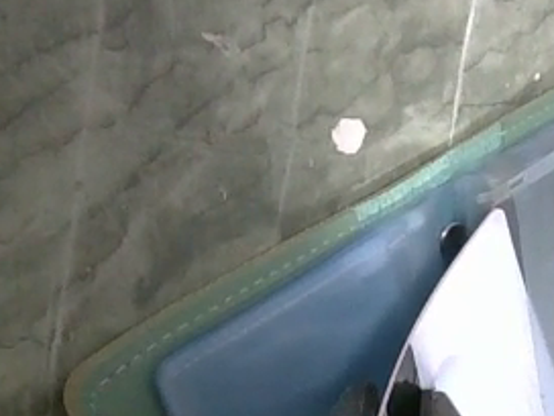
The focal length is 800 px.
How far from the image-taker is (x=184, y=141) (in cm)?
12.3

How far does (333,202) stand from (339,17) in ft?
0.103

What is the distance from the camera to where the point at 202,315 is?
0.425 ft

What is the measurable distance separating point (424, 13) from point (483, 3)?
1.7 cm

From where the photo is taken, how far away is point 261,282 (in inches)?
5.34

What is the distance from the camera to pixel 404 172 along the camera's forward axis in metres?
0.153

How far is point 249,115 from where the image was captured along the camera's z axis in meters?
0.129

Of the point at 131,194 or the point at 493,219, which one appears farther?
the point at 493,219

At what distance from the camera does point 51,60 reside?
0.110 metres

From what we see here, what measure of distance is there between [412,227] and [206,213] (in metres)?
0.042

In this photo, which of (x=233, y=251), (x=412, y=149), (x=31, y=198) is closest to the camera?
(x=31, y=198)

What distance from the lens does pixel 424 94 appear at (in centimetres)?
15.2

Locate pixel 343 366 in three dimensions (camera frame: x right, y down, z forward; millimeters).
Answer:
(12, 29, 146)

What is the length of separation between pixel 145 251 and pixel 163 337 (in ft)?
0.045

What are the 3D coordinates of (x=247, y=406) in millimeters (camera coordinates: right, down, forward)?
(-5, 34, 136)

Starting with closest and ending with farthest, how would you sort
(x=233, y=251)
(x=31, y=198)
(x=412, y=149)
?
(x=31, y=198) < (x=233, y=251) < (x=412, y=149)

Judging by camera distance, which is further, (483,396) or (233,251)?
(483,396)

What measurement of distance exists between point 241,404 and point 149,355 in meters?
0.020

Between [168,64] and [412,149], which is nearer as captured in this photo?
[168,64]

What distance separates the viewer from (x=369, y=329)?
14.8 centimetres

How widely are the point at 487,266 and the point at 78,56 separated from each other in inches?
3.23

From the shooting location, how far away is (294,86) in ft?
0.438

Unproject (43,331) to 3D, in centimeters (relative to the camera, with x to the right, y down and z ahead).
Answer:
(-3.2, 1.7, 11.5)
